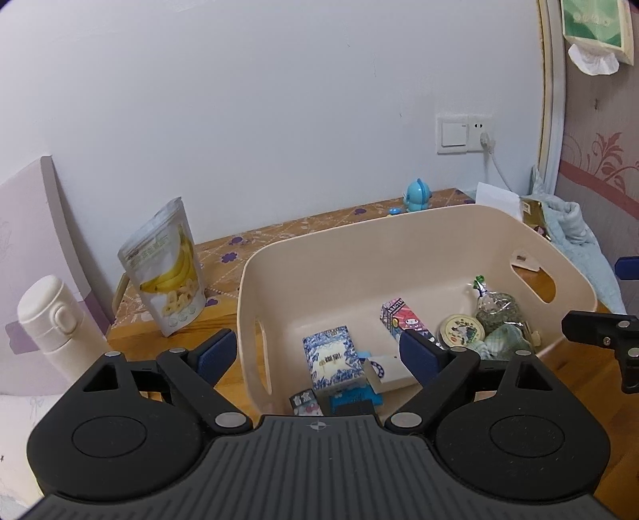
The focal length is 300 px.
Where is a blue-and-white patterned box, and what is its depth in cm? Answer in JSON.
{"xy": [331, 356], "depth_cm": 26.3}
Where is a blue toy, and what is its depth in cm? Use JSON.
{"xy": [418, 194], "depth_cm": 51.6}
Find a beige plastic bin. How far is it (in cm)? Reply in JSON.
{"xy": [304, 286], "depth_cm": 32.0}
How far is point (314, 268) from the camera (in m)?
0.313
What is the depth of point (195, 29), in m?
0.351
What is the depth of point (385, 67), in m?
0.466
